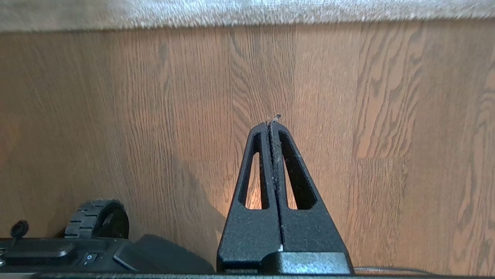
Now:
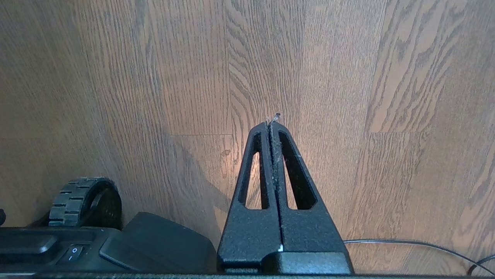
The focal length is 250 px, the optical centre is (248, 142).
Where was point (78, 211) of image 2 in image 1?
[92, 227]
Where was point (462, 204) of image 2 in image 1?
[452, 228]
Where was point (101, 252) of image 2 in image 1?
[115, 256]
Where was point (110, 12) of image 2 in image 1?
[138, 58]
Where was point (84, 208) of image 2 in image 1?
[97, 225]
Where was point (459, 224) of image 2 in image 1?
[453, 250]
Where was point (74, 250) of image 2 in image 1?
[89, 257]
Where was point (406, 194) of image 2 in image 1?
[397, 218]
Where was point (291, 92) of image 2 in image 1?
[285, 122]
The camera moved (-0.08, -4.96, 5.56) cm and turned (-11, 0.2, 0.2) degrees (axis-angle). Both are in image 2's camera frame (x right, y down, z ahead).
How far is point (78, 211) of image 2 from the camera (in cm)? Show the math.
Same point in image 1: (92, 227)
Lens distortion: small
Corrected for the turn = (92, 227) rotated by (11, -0.2, -0.2) degrees = (98, 177)
Disparity in y = 177 - 211 = -34 px
Pixels from centre = 177 - 142 = 35 px
Depth = (focal length * move down - pixels from centre * move ahead) / disparity = (250 * (-4.96) - 35 * 5.56) / (-34) = (-1240 - 194.6) / (-34) = -1434.6 / (-34) = 42.2 cm
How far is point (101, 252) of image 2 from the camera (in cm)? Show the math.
Same point in image 1: (115, 256)
Lens distortion: small
Corrected for the turn = (115, 256) rotated by (11, -0.2, -0.2) degrees = (123, 203)
Disparity in y = 203 - 252 = -49 px
Pixels from centre = 203 - 142 = 61 px
Depth = (focal length * move down - pixels from centre * move ahead) / disparity = (250 * (-4.96) - 61 * 5.56) / (-49) = (-1240 - 339.16) / (-49) = -1579.16 / (-49) = 32.2 cm
